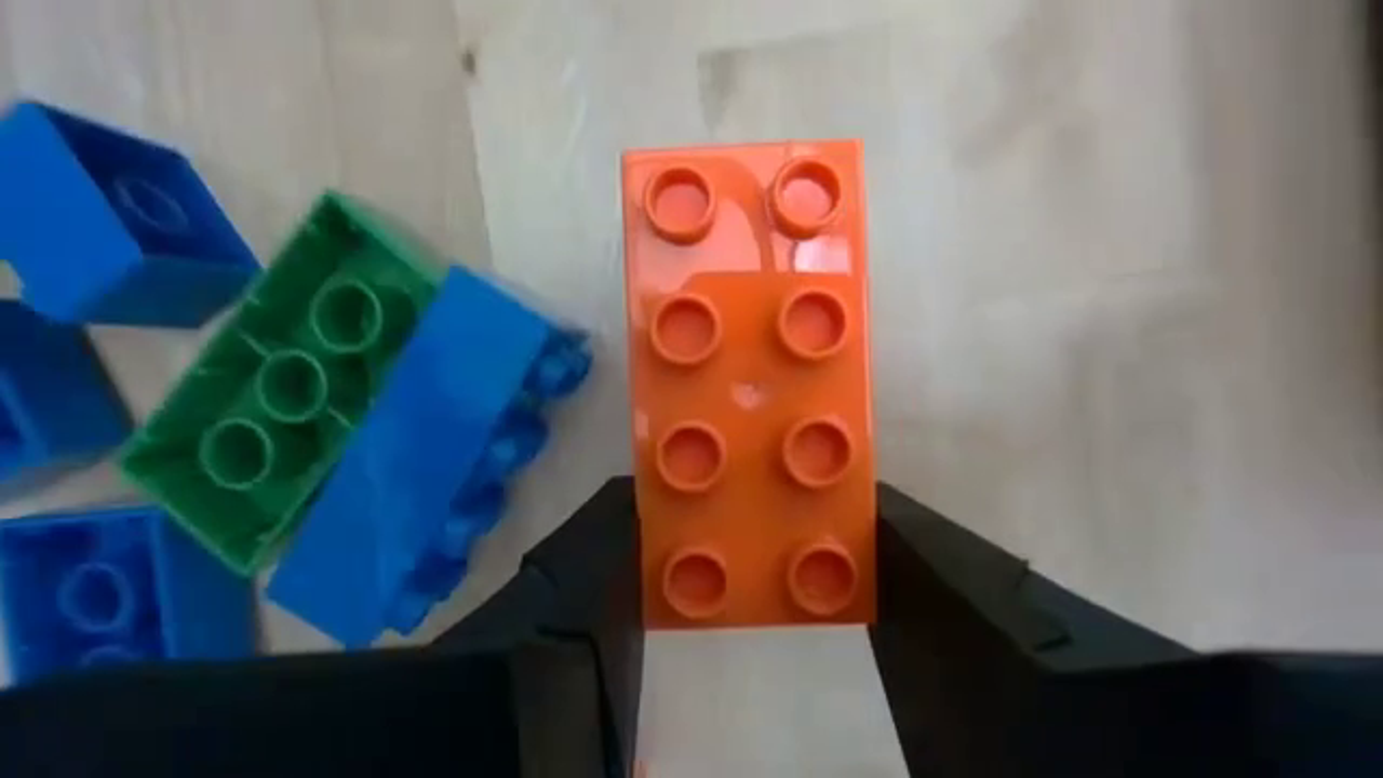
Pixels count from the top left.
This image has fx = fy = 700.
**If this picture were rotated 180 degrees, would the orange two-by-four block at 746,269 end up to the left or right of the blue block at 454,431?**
left

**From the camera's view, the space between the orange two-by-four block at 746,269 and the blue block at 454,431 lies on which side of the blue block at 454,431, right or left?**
right

